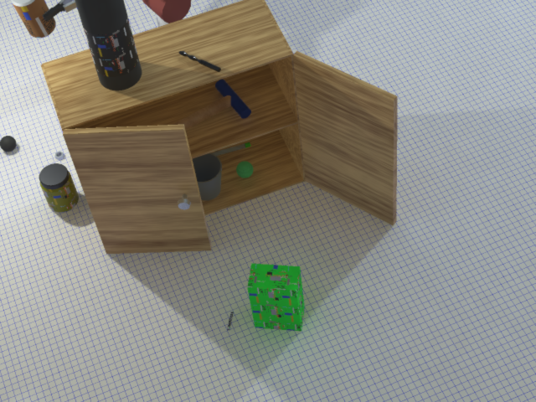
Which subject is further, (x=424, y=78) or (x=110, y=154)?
(x=424, y=78)

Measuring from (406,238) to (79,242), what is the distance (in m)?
0.741

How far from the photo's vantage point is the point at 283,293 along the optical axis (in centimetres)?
219.0

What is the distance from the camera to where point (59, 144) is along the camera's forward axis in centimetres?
267.7

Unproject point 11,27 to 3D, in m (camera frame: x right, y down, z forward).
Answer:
(-0.691, -0.468, 2.944)

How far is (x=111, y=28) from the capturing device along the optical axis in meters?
2.059

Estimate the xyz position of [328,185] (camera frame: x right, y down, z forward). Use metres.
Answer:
(0.138, -0.035, 2.487)

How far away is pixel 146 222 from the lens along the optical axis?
7.748 feet

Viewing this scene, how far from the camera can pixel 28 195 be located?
2.589 meters

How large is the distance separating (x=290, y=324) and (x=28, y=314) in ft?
1.895

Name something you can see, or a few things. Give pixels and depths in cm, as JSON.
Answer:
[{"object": "ball", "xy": [244, 169], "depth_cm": 252.6}, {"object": "box", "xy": [276, 296], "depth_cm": 220.4}]

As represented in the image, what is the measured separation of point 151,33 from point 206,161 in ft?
1.202

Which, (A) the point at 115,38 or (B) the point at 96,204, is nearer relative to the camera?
(A) the point at 115,38

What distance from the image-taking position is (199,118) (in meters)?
2.377

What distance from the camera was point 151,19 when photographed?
9.560 feet

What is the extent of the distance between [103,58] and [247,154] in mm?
576

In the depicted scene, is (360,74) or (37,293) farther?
(360,74)

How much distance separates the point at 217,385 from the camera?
2244 millimetres
